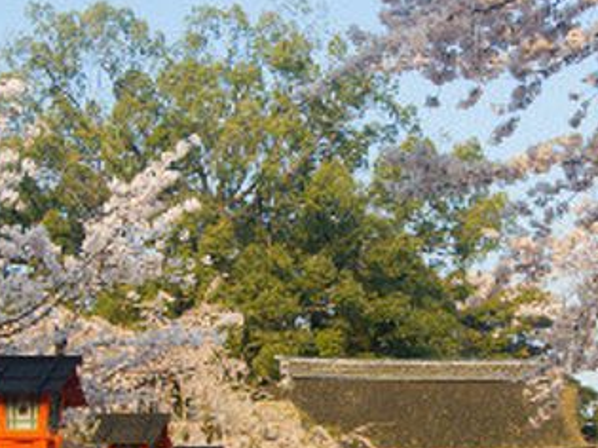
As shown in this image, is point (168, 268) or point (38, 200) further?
point (38, 200)

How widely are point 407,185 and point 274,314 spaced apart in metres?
37.1

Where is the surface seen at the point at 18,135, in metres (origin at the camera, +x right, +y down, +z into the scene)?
(-9.14, -2.85, 48.61)

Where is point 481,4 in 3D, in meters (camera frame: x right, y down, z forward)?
(1.23, -1.48, 9.87)

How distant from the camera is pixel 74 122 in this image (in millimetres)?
51434

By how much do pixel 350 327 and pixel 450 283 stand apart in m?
4.54

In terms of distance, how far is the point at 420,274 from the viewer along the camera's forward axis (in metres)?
51.5

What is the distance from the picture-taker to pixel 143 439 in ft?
49.2

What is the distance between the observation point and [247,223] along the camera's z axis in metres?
51.2

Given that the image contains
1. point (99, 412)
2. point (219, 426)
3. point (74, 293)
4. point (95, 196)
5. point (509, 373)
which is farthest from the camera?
point (95, 196)

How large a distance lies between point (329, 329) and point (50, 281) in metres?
36.5

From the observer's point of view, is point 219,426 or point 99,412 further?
point 219,426

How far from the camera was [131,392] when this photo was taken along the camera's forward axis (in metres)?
23.2

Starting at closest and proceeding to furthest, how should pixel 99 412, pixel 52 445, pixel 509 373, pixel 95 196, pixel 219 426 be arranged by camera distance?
pixel 52 445 < pixel 99 412 < pixel 219 426 < pixel 509 373 < pixel 95 196

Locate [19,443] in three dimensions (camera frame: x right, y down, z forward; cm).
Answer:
(-217, 171, 1148)

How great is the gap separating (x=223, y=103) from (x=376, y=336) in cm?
981

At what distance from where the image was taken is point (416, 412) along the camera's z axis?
1557 inches

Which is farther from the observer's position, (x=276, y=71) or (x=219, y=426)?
(x=276, y=71)

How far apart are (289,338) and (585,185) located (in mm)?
37268

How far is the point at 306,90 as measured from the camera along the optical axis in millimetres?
10749

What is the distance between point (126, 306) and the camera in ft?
129

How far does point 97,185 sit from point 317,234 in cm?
766

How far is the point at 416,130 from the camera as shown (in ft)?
179
